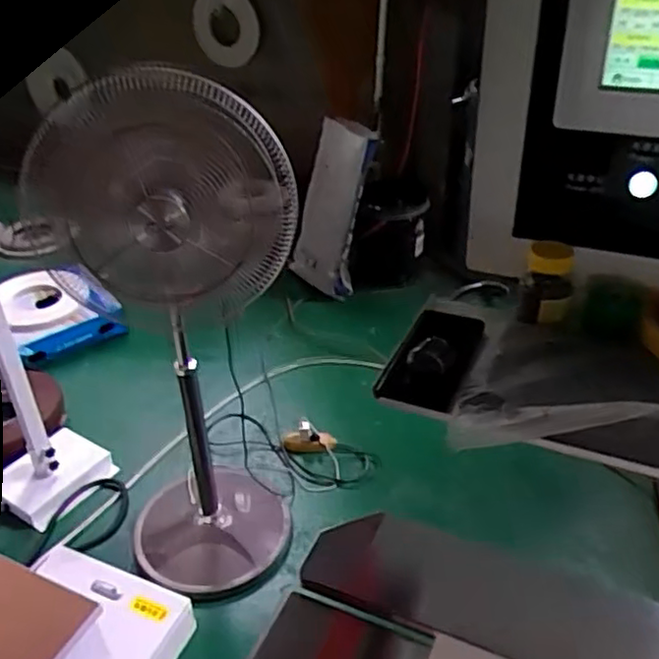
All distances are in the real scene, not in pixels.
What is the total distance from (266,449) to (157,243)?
0.969 m

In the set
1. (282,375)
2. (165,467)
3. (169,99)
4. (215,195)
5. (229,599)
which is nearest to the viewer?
(169,99)

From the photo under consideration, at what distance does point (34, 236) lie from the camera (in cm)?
261.0

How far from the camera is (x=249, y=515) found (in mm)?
1780

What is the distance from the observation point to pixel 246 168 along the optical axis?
111.4cm

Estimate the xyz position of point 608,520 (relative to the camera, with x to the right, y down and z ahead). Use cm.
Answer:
(75.8, 52.0, 184.4)

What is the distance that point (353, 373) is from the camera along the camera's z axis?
2.171m

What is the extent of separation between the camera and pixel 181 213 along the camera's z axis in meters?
1.110

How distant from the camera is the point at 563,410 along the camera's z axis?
58.8 cm

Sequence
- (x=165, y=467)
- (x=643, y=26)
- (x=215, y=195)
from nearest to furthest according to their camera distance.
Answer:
(x=643, y=26)
(x=215, y=195)
(x=165, y=467)

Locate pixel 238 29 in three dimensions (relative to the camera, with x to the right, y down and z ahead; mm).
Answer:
(-294, -969, 2196)

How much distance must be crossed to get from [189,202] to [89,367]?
52.32 inches

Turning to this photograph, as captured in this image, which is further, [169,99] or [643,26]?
[169,99]

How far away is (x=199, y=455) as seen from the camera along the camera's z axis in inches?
67.77

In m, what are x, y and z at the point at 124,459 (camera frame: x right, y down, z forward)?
(-0.740, 0.471, 2.451)

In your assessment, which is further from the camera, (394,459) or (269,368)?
(269,368)

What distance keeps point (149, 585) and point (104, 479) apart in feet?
1.458

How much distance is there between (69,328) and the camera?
2.276m

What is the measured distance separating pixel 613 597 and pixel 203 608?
3.865 ft

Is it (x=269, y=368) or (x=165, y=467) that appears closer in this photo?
(x=165, y=467)

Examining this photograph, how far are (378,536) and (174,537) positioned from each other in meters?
1.144

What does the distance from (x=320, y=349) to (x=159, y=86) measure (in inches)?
52.65

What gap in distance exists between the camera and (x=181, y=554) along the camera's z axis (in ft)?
5.484
